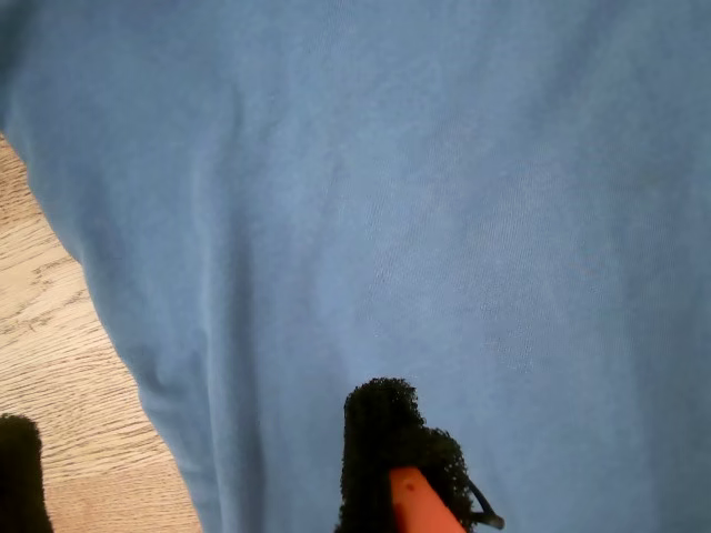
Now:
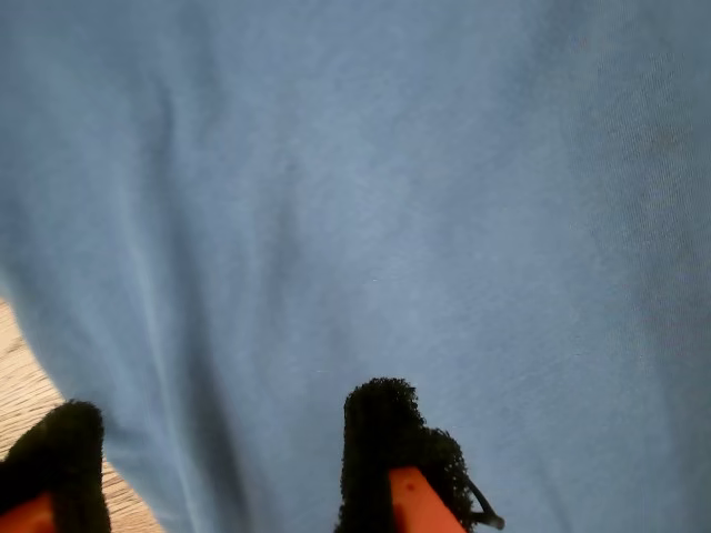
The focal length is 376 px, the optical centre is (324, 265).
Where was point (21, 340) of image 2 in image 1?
[82, 295]
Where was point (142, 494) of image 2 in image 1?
[169, 444]
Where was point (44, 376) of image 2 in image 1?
[98, 329]
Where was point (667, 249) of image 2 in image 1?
[643, 267]
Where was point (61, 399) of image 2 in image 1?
[109, 350]
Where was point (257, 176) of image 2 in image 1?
[306, 173]
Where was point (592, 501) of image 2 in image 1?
[567, 487]
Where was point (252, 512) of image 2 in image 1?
[265, 469]
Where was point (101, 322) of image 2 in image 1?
[156, 285]
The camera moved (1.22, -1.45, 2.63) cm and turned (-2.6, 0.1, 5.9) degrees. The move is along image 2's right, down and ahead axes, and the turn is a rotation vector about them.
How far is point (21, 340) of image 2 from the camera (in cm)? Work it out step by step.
Same point in image 1: (82, 295)
Lens distortion: small
Corrected for the turn = (82, 295) rotated by (2.6, -0.1, -5.9) degrees = (86, 303)
Disparity in x = 86 - 21 = 65 px
Pixels from centre = 86 - 324 = -238 px
Depth = (focal length · move right - pixels from centre · move ahead) / disparity = (376 · 1.22 - (-238) · 2.63) / 65 = (458.72 - (-625.94)) / 65 = 1084.66 / 65 = 16.7 cm
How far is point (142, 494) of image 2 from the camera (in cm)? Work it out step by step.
Same point in image 1: (169, 444)
Lens distortion: small
Corrected for the turn = (169, 444) rotated by (2.6, -0.1, -5.9) degrees = (189, 438)
Disparity in y = 438 - 494 = -56 px
Pixels from centre = 438 - 265 = 173 px
Depth = (focal length · move down - pixels from centre · move ahead) / disparity = (376 · (-1.45) - 173 · 2.63) / (-56) = (-545.2 - 454.99) / (-56) = -1000.19 / (-56) = 17.9 cm
